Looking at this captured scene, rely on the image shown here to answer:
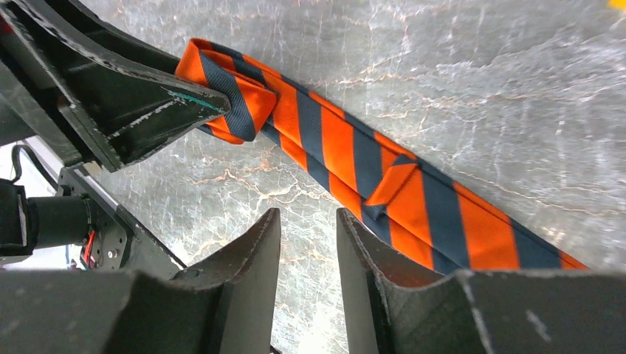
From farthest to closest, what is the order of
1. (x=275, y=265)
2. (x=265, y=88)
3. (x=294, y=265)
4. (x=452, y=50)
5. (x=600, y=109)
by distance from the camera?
1. (x=294, y=265)
2. (x=265, y=88)
3. (x=452, y=50)
4. (x=600, y=109)
5. (x=275, y=265)

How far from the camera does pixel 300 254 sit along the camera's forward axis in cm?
25.1

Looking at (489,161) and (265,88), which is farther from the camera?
(265,88)

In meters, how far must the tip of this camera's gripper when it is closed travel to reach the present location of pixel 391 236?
0.077

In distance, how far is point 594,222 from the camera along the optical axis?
159 millimetres

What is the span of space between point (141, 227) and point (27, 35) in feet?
0.869

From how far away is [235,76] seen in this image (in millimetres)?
212

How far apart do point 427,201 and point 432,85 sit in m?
0.074

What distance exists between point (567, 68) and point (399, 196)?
10.9 cm

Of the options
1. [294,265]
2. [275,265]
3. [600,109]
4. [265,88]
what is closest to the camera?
[275,265]

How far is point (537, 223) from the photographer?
17.1 centimetres

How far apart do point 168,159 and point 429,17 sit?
280mm

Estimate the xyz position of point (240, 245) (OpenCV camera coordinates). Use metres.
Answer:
(-0.021, 0.020, 0.096)

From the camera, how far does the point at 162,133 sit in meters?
0.204

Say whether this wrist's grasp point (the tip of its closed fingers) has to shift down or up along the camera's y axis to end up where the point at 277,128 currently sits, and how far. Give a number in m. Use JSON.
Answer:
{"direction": "up", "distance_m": 0.056}

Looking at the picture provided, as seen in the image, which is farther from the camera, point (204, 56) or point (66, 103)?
point (204, 56)

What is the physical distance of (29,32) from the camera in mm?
144

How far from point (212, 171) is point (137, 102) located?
0.410 ft

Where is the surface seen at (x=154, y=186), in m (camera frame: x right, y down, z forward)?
(-0.175, 0.009, 0.355)

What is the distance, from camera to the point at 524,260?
165mm

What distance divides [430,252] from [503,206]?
0.048 metres

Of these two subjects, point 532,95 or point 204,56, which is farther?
point 204,56

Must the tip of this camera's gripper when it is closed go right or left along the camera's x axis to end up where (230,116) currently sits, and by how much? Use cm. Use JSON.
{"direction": "left", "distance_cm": 5.6}

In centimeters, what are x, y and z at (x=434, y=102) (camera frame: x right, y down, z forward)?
(7.7, -4.7, 19.9)

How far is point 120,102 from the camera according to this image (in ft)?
0.595

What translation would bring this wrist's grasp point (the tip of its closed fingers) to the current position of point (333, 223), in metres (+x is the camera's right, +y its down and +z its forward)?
(0.018, 0.016, 0.086)

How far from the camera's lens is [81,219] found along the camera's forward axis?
0.392 meters
